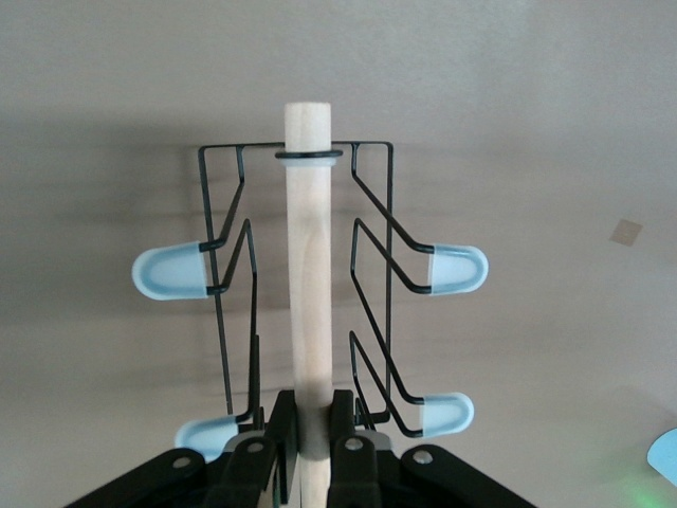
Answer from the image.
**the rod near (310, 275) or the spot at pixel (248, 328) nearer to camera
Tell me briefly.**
Going with the rod near (310, 275).

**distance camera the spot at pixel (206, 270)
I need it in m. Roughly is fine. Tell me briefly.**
About 0.34 m.

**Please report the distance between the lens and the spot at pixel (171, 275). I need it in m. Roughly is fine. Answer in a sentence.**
Its depth is about 0.14 m.

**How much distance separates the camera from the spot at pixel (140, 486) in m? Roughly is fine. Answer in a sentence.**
It's roughly 0.10 m from the lens.

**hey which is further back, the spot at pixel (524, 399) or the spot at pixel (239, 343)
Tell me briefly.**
The spot at pixel (524, 399).

